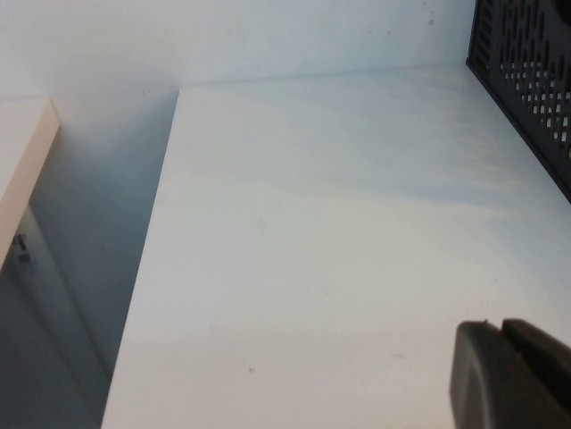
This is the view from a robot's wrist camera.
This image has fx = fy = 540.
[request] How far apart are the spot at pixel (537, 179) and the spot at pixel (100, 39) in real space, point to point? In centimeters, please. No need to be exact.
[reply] approximately 43 cm
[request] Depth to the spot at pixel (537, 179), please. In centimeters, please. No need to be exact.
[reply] approximately 44 cm
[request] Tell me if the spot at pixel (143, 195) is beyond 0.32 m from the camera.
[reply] yes
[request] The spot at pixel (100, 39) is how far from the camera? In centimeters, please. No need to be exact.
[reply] approximately 54 cm
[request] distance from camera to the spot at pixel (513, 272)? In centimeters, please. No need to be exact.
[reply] approximately 35 cm
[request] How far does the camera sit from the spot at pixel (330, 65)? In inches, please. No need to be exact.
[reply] approximately 23 in
